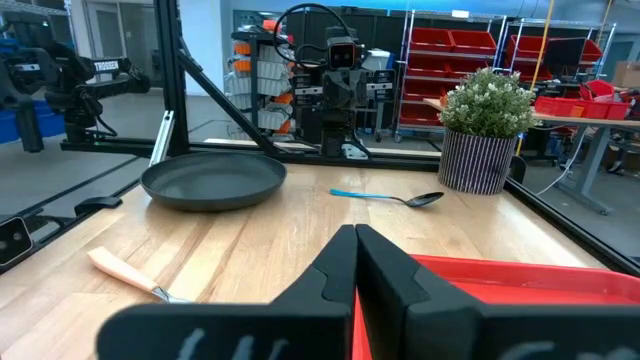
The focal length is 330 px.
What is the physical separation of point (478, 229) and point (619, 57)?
444.0cm

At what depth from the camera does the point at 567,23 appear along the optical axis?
10.220ft

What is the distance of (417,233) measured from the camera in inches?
17.92

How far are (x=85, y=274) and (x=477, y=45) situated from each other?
3.57m

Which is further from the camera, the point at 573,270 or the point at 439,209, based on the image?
the point at 439,209

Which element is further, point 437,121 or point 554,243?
point 437,121

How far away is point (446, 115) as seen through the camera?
0.59 m

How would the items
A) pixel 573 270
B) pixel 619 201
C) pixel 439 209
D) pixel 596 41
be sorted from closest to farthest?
pixel 573 270
pixel 439 209
pixel 619 201
pixel 596 41

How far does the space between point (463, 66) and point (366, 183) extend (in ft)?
10.09

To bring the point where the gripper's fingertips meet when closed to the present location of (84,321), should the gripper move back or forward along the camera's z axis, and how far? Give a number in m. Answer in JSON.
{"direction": "forward", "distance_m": 0.173}

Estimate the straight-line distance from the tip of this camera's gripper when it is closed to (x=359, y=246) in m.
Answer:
0.02

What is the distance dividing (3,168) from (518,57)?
458.7 centimetres

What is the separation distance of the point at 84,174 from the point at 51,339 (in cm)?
276.9

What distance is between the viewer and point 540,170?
2.87m

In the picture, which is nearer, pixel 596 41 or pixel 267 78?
pixel 267 78

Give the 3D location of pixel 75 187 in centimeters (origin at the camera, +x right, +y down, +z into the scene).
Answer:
(-164.3, 4.5, 214.4)

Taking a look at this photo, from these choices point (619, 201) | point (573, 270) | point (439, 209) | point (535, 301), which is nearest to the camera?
point (535, 301)

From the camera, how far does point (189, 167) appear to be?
604 mm

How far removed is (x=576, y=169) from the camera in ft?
8.51

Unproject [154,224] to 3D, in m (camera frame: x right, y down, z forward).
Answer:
(-0.225, 0.059, 0.436)

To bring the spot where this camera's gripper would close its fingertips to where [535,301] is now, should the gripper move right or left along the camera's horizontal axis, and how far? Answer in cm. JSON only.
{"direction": "right", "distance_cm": 21.5}

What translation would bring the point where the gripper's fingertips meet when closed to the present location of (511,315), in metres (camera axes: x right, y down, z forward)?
(0.010, -0.004, -0.075)

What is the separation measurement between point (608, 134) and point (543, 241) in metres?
2.42

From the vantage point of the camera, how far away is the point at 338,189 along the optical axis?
582 millimetres

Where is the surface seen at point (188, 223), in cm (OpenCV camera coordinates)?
(-18.2, 5.9, 44.3)

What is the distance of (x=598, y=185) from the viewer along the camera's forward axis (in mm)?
2626

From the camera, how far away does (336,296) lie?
0.197ft
